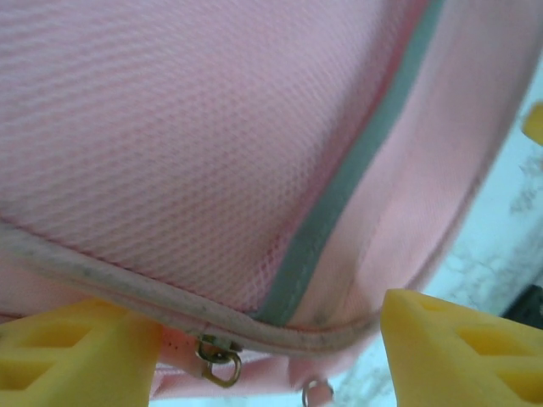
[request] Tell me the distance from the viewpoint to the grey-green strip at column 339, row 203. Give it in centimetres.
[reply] roughly 8.6 centimetres
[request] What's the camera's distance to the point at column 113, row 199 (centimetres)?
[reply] roughly 6.2 centimetres
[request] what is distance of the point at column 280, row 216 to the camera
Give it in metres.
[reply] roughly 0.081 metres
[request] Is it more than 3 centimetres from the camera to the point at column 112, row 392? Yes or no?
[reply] yes
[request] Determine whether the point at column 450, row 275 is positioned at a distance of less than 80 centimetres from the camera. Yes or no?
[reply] yes
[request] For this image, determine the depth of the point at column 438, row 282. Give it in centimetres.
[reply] roughly 30.7 centimetres
